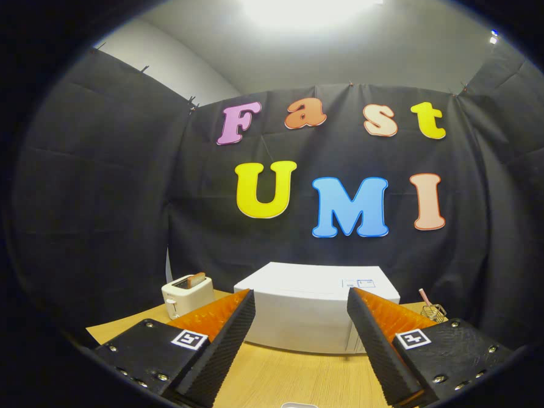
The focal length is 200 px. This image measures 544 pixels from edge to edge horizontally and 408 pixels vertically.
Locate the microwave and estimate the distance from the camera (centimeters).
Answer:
(316, 305), 36.8 centimeters

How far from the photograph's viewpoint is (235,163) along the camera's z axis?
1.057m

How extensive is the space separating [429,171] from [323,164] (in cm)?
51.4

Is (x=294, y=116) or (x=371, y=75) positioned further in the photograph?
(x=371, y=75)

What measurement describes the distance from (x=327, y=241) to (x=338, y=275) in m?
0.335

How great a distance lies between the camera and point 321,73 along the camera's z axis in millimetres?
1736

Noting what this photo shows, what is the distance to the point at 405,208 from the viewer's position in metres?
0.722

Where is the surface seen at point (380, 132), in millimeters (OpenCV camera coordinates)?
(513, -415, 811)

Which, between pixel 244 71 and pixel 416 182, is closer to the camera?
pixel 416 182

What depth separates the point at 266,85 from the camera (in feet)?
6.935

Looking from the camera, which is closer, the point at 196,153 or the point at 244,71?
the point at 196,153

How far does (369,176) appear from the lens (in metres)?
0.805

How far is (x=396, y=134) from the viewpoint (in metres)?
0.785

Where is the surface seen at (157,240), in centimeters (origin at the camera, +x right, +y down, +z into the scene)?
(-66.5, 22.5, 99.3)

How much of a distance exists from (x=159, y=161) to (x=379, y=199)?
1.177m

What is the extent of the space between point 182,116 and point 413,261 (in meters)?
1.630

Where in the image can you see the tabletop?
(299,375)

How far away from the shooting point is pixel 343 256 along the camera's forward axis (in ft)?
2.608

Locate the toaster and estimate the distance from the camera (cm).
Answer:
(186,294), 52.8 cm

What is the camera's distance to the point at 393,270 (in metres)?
0.695
